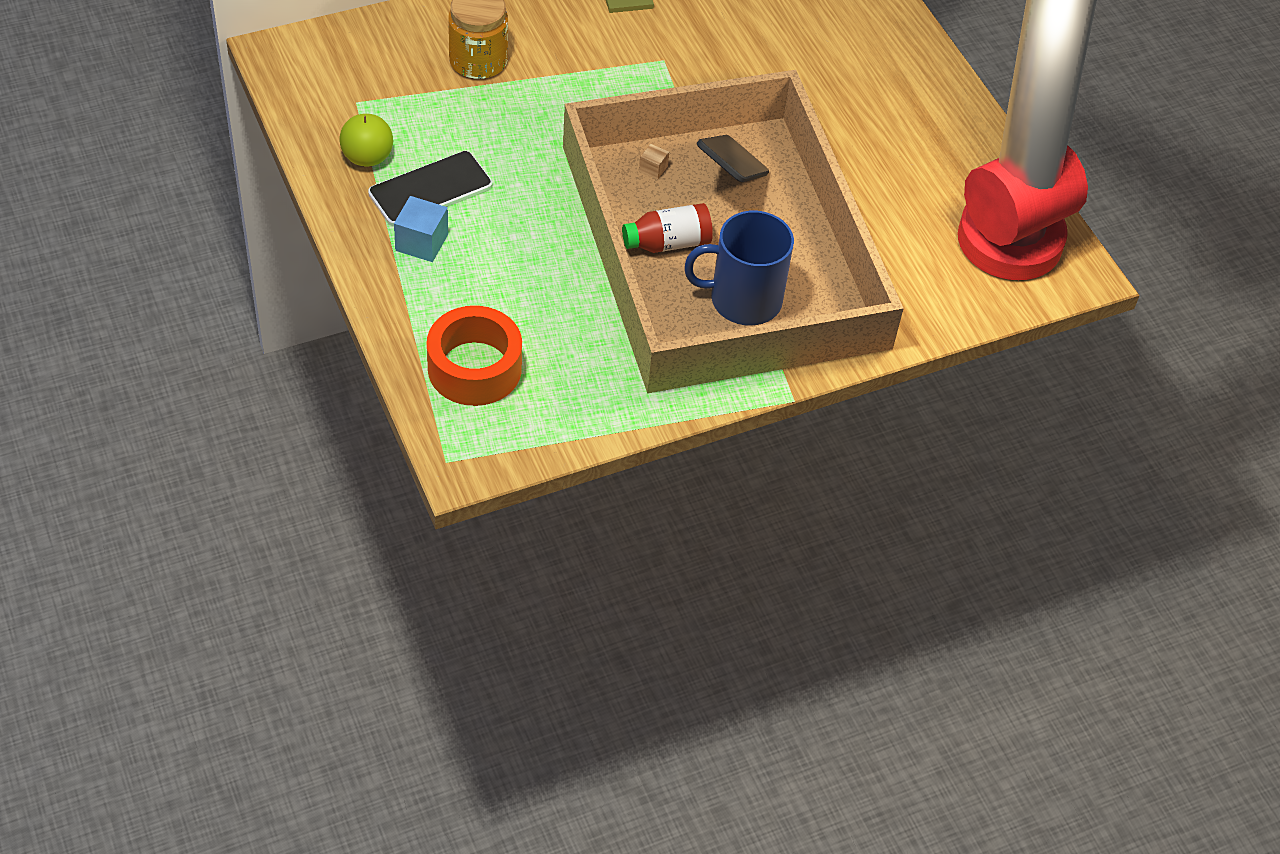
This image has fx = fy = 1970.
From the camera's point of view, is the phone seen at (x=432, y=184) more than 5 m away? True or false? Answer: False.
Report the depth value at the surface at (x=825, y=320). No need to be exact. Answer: Estimated at 2.2 m.
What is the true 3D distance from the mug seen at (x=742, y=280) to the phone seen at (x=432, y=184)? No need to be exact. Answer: Estimated: 0.4 m.
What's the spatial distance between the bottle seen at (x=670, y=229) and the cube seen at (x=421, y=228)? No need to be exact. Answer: The distance is about 0.3 m.
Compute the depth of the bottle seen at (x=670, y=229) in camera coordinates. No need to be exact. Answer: About 2.3 m.
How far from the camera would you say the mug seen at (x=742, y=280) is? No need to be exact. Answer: It's roughly 2.3 m from the lens.
